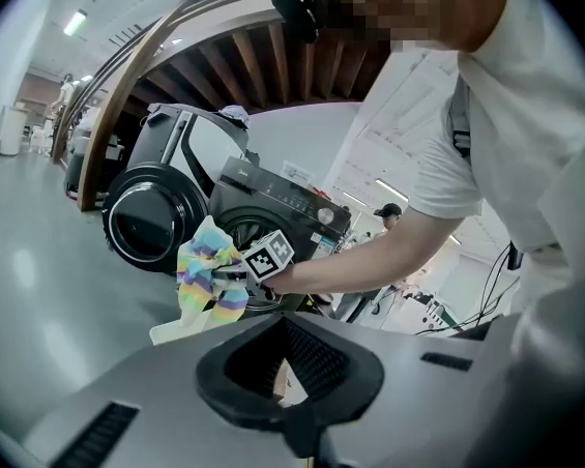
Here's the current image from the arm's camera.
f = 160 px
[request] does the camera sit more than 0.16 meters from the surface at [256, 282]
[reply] Yes
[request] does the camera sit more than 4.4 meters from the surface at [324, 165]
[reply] No
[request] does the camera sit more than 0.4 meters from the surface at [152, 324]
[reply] Yes
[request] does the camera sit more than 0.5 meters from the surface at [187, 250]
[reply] No
